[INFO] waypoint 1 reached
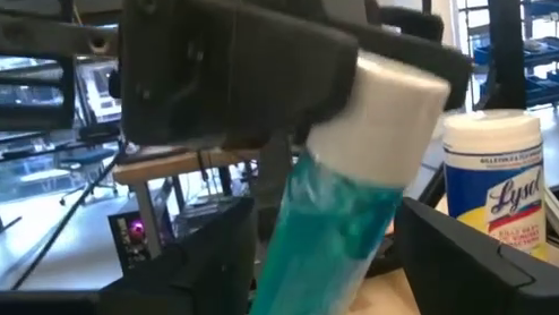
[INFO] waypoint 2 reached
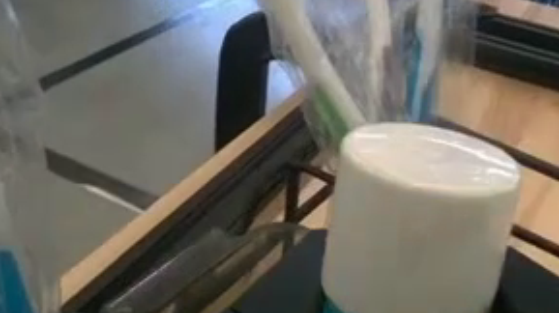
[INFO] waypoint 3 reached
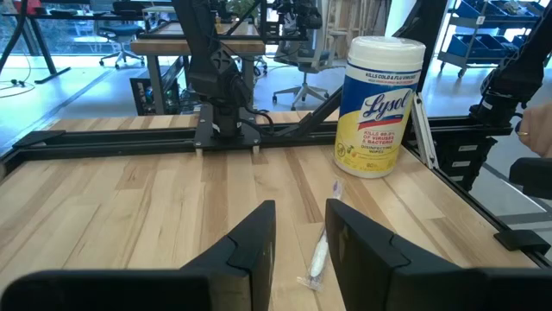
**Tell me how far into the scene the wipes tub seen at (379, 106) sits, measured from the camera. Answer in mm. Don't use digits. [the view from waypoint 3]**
four hundred seven millimetres

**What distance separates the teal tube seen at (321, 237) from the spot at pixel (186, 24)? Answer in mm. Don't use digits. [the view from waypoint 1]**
sixty-seven millimetres

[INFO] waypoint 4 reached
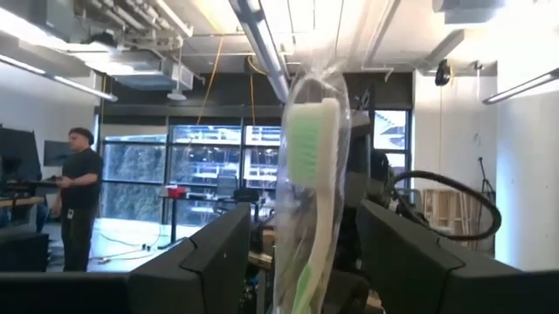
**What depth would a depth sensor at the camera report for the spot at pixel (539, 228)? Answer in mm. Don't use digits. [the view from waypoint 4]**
three thousand four hundred ninety-nine millimetres

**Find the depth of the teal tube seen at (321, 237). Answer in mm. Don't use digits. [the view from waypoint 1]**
seventy-one millimetres

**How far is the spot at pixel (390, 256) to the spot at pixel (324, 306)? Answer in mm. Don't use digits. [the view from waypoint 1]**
four hundred ninety millimetres

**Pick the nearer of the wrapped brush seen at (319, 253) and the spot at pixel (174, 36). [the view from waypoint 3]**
the wrapped brush seen at (319, 253)

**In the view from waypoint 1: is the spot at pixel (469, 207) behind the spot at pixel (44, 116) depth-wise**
yes

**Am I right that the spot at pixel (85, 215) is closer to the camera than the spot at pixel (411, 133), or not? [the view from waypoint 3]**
yes

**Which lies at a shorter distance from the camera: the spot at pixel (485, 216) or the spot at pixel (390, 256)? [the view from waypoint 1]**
the spot at pixel (485, 216)

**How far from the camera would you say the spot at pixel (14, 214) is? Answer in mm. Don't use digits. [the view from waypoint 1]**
four thousand one hundred ten millimetres

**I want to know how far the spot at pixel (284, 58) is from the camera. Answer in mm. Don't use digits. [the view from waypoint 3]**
two thousand eight hundred fifty-four millimetres

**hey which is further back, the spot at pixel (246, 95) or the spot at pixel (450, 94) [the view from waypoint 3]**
the spot at pixel (450, 94)

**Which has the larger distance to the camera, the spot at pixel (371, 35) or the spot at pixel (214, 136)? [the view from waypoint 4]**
the spot at pixel (214, 136)

